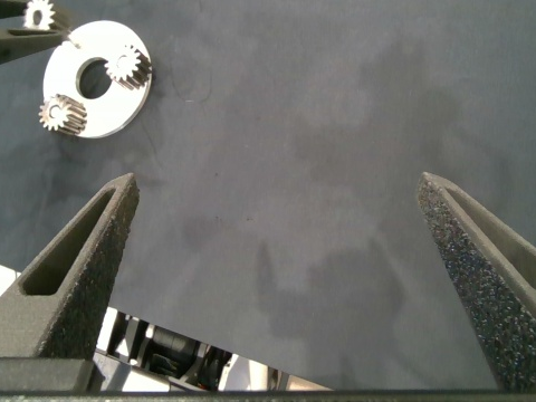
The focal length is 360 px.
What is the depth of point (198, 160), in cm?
38.3
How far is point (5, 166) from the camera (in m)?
0.441
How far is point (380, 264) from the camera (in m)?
0.331
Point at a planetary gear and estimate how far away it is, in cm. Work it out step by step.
Position in the image: (64, 115)
Endpoints: (40, 109), (86, 119)
Size in pixels = √((86 − 40)² + (119 − 109)²) = 47 px
Real size ≈ 5.6 cm
Depth = focal length × real size ÷ size in pixels = 360 × 5.6 ÷ 47 = 42.9 cm
